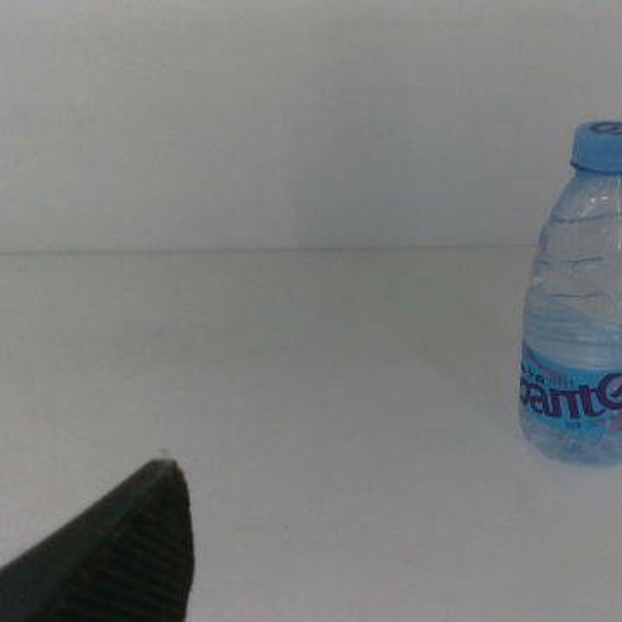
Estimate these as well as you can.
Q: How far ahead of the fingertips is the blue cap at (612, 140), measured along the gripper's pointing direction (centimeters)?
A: about 24.0 cm
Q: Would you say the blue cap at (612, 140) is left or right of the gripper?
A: right
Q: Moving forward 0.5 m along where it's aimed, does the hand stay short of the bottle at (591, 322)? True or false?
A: false
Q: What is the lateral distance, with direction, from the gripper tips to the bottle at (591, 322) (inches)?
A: right by 3.5 in
